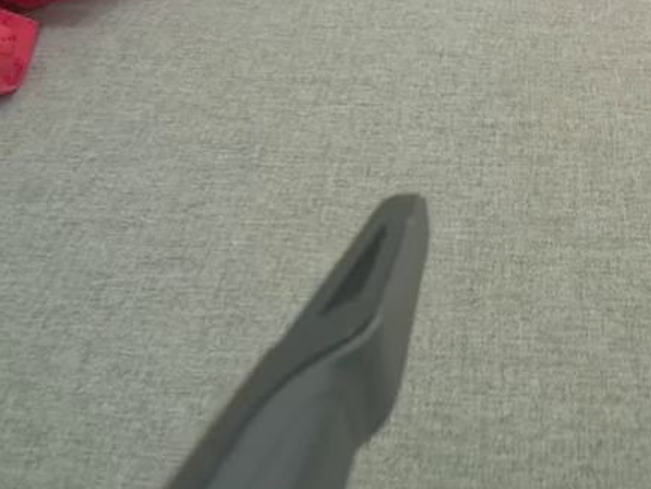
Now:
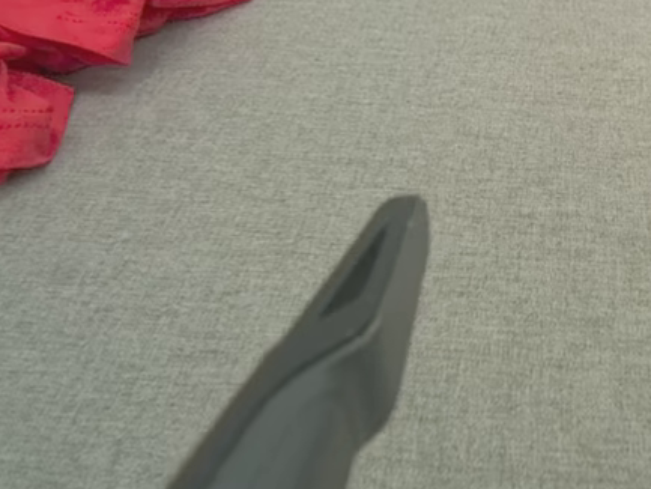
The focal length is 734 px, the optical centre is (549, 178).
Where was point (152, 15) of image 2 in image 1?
out of view
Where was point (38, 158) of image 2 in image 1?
[3, 86]
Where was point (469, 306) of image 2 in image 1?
[432, 210]
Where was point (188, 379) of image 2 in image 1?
[155, 285]
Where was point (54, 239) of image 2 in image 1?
[21, 161]
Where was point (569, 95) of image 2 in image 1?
[533, 14]
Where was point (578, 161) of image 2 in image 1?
[541, 75]
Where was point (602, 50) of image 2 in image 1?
out of view
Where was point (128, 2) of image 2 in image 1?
out of view
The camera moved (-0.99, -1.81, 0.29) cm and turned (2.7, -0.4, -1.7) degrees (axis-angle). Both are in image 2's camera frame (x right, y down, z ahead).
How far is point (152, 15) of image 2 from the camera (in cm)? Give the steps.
Match in image 1: out of view, so can't triangulate
Estimated depth ≈ 29.6 cm
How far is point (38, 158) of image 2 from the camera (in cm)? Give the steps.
Match in image 1: (3, 86)
Lens distortion: too large to triangulate
Estimated depth ≈ 23.6 cm
